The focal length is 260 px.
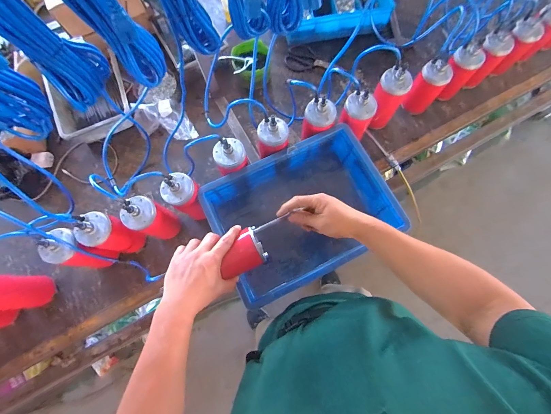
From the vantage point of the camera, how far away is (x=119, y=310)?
2.230ft

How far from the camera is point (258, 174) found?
0.644 meters

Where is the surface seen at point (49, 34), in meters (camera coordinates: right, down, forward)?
(-0.301, -0.229, 0.345)

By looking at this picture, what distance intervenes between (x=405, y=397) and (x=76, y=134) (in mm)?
910

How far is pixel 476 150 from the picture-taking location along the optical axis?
1.418 meters

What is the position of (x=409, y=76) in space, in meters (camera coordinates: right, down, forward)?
(0.326, -0.317, 0.631)

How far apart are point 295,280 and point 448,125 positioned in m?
0.684

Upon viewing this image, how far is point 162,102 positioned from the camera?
0.758 m

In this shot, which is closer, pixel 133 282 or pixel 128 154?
pixel 133 282

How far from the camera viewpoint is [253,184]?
64.3 centimetres

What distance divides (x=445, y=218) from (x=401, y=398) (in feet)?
5.499

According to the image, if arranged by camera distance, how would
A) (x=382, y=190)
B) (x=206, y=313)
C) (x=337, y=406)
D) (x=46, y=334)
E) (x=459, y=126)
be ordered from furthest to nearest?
1. (x=206, y=313)
2. (x=459, y=126)
3. (x=46, y=334)
4. (x=382, y=190)
5. (x=337, y=406)

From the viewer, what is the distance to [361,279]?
1327 millimetres

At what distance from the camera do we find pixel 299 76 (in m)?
0.799

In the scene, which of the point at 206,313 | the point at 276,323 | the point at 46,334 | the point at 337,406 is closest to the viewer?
the point at 337,406

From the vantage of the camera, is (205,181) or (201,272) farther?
(205,181)

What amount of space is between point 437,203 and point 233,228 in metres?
1.505

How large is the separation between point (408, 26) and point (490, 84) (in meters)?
0.442

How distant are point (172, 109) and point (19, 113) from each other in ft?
1.277

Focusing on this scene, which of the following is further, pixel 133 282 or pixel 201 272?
pixel 133 282

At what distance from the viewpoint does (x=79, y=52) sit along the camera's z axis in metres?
0.393

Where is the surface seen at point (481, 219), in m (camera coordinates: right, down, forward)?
(1.276, 0.075, 1.600)

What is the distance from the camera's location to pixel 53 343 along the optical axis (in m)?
0.642
